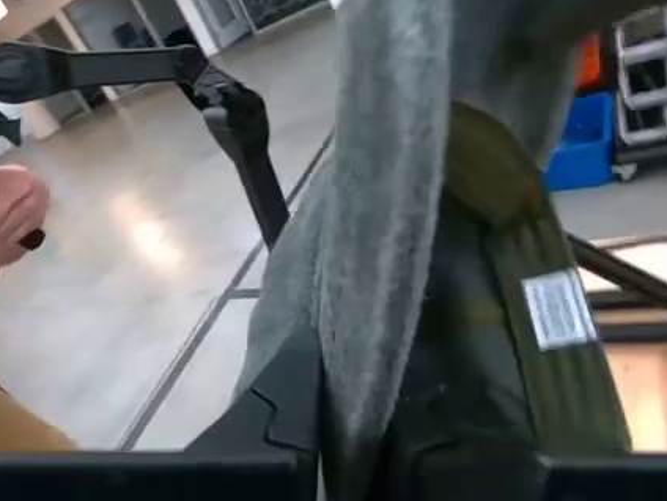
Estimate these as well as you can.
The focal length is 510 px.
Looking through the camera, the point at (181, 155) is about 16 ft away.
The point at (68, 311) is more remote from the camera than the point at (408, 141) by 11 ft.
A straight line from the point at (95, 334) to the point at (68, 311) would be 2 ft long.
In this image, the depth of the point at (184, 270) is roughly 10 ft.
The point at (576, 131) lies at roughly 8 ft from the camera.
The camera is separated from the point at (95, 334) by 10 ft.
